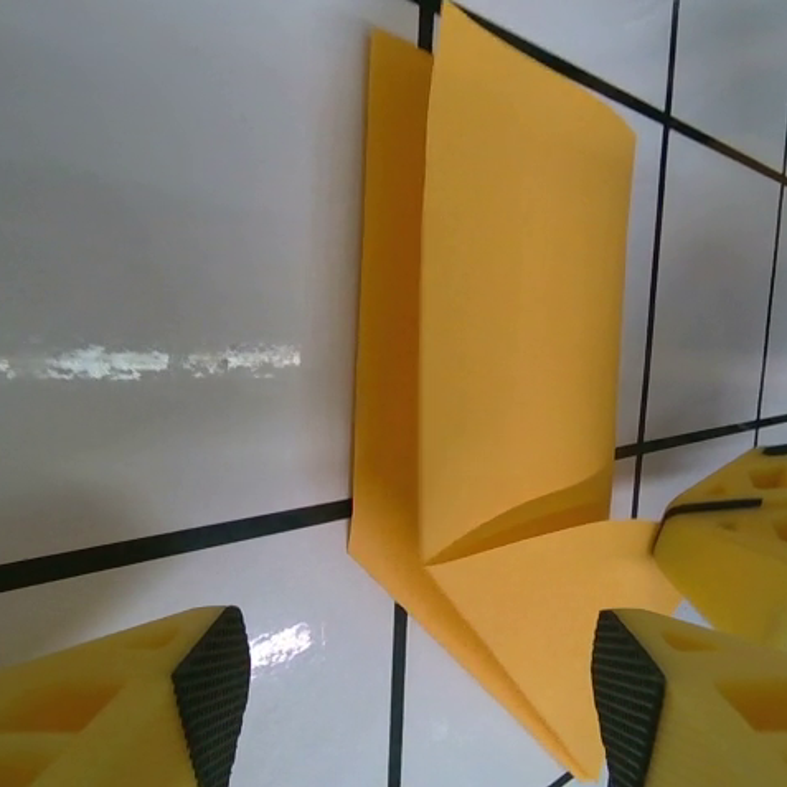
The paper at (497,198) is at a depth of 14.0 cm.
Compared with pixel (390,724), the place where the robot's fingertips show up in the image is higher.
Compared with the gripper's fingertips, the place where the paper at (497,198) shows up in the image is higher.
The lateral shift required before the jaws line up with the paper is 1.7 cm right.
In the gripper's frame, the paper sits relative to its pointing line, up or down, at 4.9 cm up.
